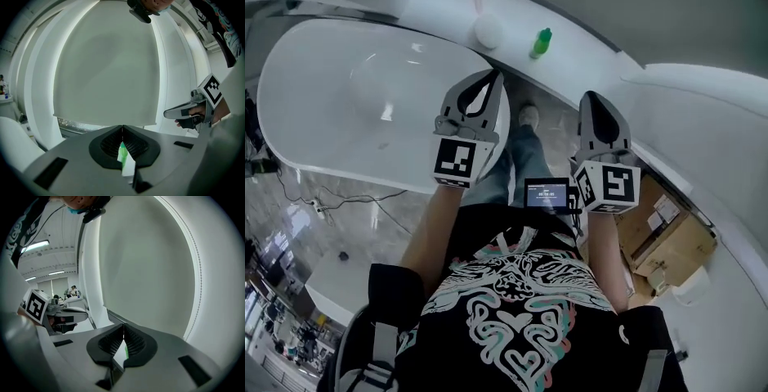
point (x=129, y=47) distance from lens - 12.4 in.
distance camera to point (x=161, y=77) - 13.4 in.
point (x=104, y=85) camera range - 12.9 in.
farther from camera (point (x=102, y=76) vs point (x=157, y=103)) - Point (x=157, y=103).
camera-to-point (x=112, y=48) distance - 12.1 in.
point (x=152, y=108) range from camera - 14.6 in.
